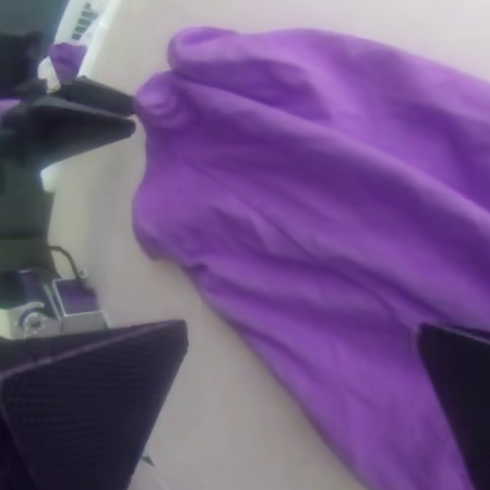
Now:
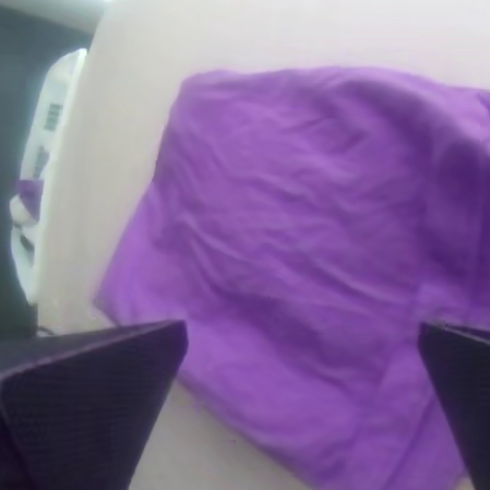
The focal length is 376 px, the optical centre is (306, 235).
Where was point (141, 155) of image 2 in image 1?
hidden
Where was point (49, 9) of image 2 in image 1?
out of view
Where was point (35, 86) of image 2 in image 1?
out of view
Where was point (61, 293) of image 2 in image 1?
[87, 197]
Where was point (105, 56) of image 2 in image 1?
out of view
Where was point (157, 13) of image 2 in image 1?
out of view
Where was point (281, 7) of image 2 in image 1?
out of view
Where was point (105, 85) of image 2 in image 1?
out of view
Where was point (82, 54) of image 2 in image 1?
out of view
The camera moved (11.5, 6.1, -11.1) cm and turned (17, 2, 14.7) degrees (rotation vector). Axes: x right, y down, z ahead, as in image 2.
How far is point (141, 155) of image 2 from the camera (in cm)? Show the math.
Same point in image 1: hidden, so can't triangulate
Estimated depth ≈ 39.8 cm
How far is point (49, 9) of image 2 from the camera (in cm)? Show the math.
Same point in image 1: out of view, so can't triangulate
Estimated depth ≈ 100.3 cm
